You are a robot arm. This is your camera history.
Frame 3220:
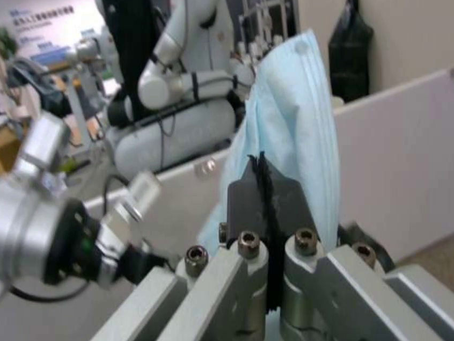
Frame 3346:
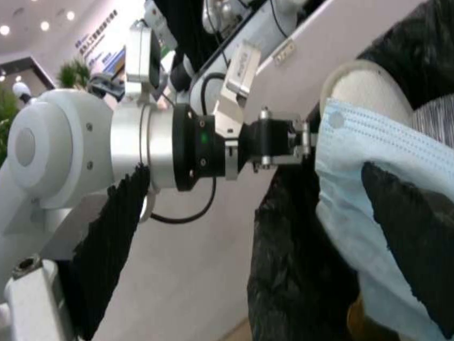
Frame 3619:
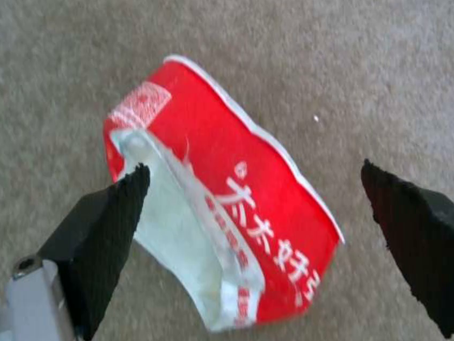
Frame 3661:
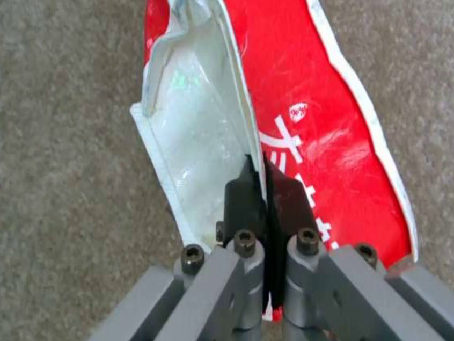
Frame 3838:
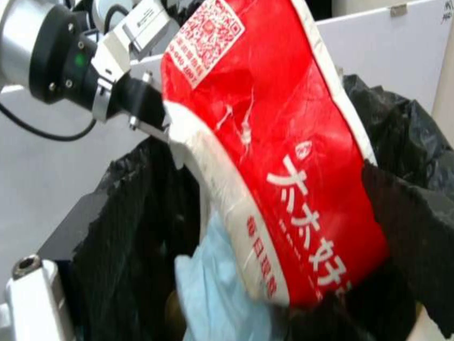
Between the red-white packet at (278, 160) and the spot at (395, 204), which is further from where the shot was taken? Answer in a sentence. Ranking the spot at (395, 204) and the red-white packet at (278, 160) by depth, the farther comes out as the red-white packet at (278, 160).
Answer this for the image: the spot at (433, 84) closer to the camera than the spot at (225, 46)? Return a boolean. False
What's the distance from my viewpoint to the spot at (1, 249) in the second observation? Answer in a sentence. Judging by eye, the spot at (1, 249) in the second observation is 10.6 in from the camera.
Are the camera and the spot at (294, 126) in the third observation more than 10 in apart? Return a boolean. False
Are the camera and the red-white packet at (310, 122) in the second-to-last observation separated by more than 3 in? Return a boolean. True
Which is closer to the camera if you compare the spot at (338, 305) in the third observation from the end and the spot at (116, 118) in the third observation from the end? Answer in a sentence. Of the spot at (338, 305) in the third observation from the end and the spot at (116, 118) in the third observation from the end, the camera is closer to the spot at (116, 118) in the third observation from the end.
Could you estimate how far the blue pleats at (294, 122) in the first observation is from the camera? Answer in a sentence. Along the camera's viewing axis, the blue pleats at (294, 122) in the first observation is 5.3 in out.
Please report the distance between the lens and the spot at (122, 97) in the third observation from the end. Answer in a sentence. Measured from the camera, the spot at (122, 97) in the third observation from the end is 7.8 in away.
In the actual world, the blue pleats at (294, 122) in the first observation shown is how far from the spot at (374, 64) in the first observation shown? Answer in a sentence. The distance from the blue pleats at (294, 122) in the first observation shown to the spot at (374, 64) in the first observation shown is 49.4 in.
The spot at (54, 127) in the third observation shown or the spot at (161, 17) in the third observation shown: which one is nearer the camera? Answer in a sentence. Comparing the spot at (54, 127) in the third observation shown and the spot at (161, 17) in the third observation shown, the smaller distance from the camera belongs to the spot at (54, 127) in the third observation shown.
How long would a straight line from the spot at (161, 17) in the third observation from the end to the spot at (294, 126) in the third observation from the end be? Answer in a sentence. The vector from the spot at (161, 17) in the third observation from the end to the spot at (294, 126) in the third observation from the end has a length of 5.1 in.
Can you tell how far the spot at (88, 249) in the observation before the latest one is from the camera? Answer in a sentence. From where the picture was taken, the spot at (88, 249) in the observation before the latest one is about 4.9 in away.
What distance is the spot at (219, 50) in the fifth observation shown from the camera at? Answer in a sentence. The camera is separated from the spot at (219, 50) in the fifth observation shown by 6.0 in.
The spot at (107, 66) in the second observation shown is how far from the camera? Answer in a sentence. The depth of the spot at (107, 66) in the second observation shown is 204.7 in.
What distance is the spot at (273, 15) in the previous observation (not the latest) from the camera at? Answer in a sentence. The camera sees the spot at (273, 15) in the previous observation (not the latest) at a depth of 5.8 in.
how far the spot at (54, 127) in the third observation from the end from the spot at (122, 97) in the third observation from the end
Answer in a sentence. The real-world distance between the spot at (54, 127) in the third observation from the end and the spot at (122, 97) in the third observation from the end is approximately 1.9 in.
